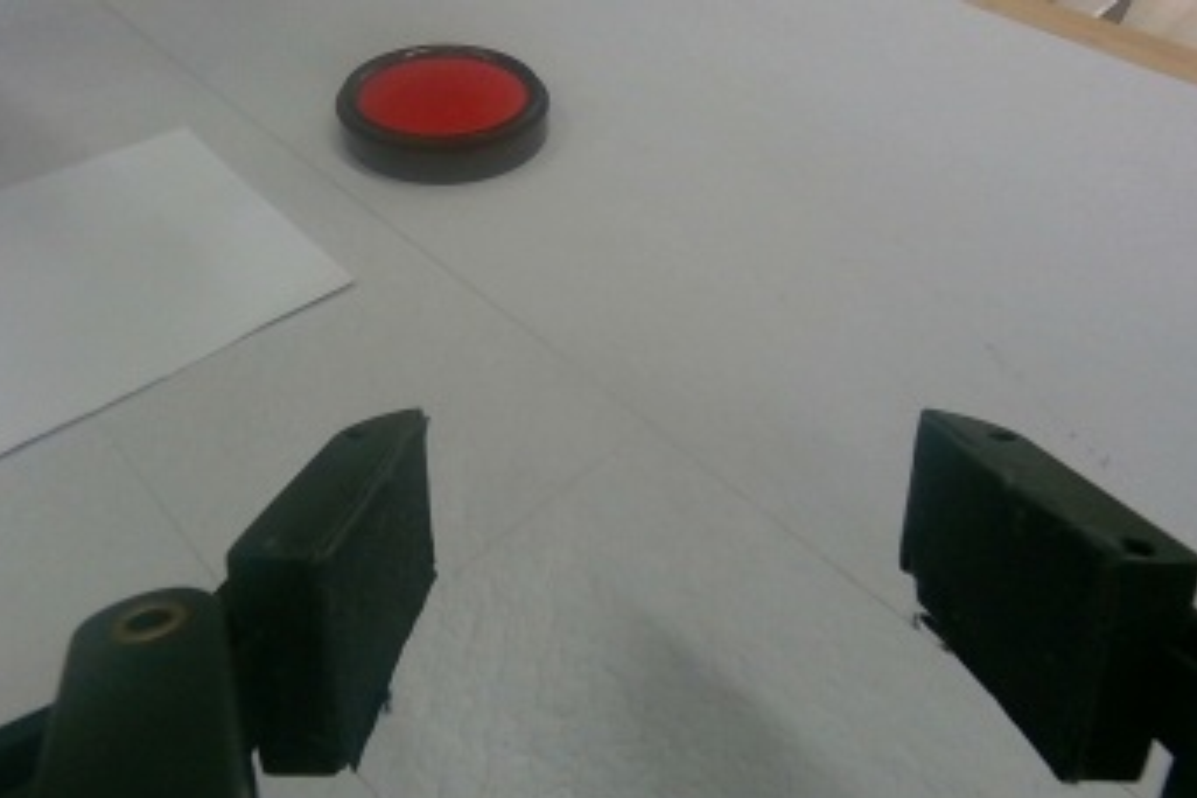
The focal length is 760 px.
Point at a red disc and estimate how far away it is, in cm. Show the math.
Position in the image: (439, 96)
Opposite edges: (358, 96), (526, 96)
Size in pixels = 526 − 358 = 168 px
Real size ≈ 5.4 cm
Depth = focal length × real size / size in pixels = 760 × 5.4 / 168 = 24.4 cm
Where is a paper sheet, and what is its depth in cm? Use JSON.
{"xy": [57, 288], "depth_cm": 19.9}
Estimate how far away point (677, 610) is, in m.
0.148
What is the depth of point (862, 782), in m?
0.129
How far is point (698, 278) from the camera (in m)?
0.213
